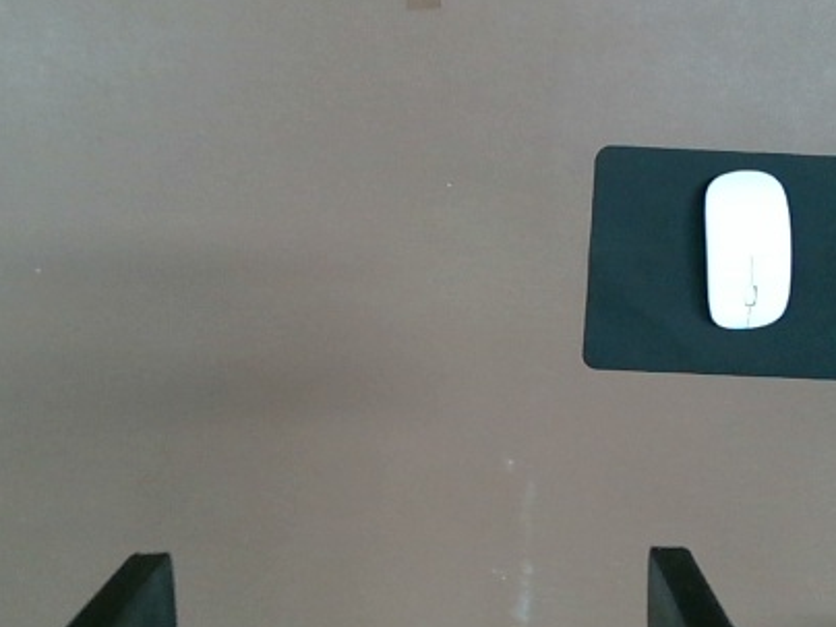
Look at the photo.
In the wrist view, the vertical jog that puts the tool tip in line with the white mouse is 6.2 cm up.
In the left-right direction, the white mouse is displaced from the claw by 20.3 cm to the right.
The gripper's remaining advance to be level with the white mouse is 39.6 cm.
